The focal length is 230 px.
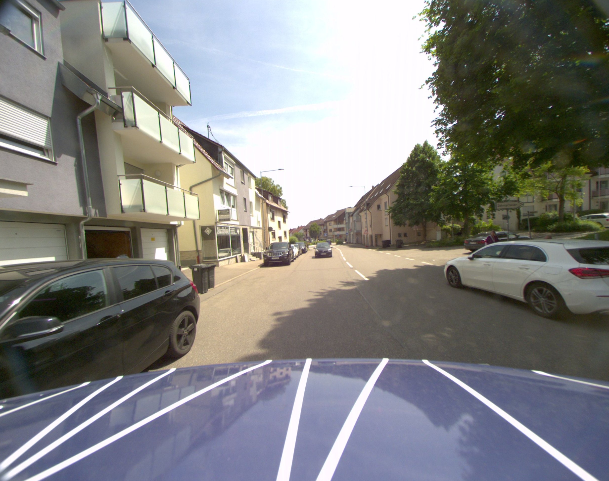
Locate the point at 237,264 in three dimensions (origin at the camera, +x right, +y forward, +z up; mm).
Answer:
(-5051, 17371, -1849)

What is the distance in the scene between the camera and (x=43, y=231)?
21.0 ft

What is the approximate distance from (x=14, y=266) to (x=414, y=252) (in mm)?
24270

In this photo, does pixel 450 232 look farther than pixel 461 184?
Yes

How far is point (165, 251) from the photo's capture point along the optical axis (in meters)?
11.7

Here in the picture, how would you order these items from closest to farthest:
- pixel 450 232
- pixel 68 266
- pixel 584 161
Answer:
pixel 68 266
pixel 584 161
pixel 450 232

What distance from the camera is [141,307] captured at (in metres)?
2.77

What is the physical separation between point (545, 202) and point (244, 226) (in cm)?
3928

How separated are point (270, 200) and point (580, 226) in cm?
3539

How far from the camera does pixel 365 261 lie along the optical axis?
16903mm

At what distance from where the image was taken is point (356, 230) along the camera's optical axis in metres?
57.9

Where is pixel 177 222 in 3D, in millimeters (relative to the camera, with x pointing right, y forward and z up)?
(-5636, 10222, 805)

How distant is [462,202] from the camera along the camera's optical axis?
936 inches

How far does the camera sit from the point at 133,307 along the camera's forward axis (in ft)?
9.21

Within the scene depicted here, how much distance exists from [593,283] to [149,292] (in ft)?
21.7

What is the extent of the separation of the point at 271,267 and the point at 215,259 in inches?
162

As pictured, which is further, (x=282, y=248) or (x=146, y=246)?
(x=282, y=248)

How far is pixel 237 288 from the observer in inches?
354

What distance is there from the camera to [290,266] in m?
16.3

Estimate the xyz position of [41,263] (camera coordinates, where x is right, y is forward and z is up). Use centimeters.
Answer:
(-711, 628, -62)

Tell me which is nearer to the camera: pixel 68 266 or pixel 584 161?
pixel 68 266

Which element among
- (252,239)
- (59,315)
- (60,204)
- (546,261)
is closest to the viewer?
(59,315)

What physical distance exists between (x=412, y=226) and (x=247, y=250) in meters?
22.8
